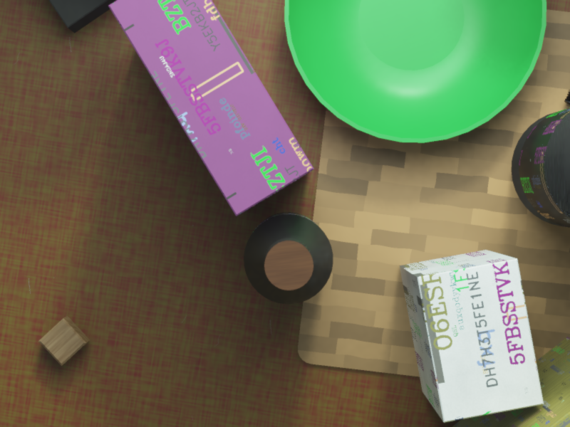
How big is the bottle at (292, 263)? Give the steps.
Real size ≈ 6.0 cm
Opposite edges: (256, 227), (320, 290)
Size in pixels = √((320 − 256)² + (290 − 227)²) = 90 px
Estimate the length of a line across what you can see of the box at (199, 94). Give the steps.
Real size ≈ 5.6 cm
Opposite edges: (172, 111), (249, 64)
Size in pixels = √((249 − 172)² + (111 − 64)²) = 90 px
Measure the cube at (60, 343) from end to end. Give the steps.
Real size ≈ 2.8 cm
Opposite edges: (50, 353), (78, 327)
Size in pixels = √((78 − 50)² + (353 − 327)²) = 38 px
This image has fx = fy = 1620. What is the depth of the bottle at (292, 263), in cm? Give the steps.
Distance from the camera = focal length × real size ÷ size in pixels = 1620 × 6.0 ÷ 90 = 108.0 cm
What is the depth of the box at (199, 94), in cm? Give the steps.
Distance from the camera = focal length × real size ÷ size in pixels = 1620 × 5.6 ÷ 90 = 100.8 cm
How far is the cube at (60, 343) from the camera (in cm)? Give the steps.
Distance from the camera = focal length × real size ÷ size in pixels = 1620 × 2.8 ÷ 38 = 119.4 cm
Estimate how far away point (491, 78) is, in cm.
120.2
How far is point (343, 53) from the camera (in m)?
1.21
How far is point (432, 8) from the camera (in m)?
1.22
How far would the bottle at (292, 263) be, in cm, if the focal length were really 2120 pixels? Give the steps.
Distance from the camera = focal length × real size ÷ size in pixels = 2120 × 6.0 ÷ 90 = 141.3 cm
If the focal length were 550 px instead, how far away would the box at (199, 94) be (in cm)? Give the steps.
Distance from the camera = focal length × real size ÷ size in pixels = 550 × 5.6 ÷ 90 = 34.2 cm
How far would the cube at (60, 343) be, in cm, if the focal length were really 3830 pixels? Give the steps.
Distance from the camera = focal length × real size ÷ size in pixels = 3830 × 2.8 ÷ 38 = 282.2 cm
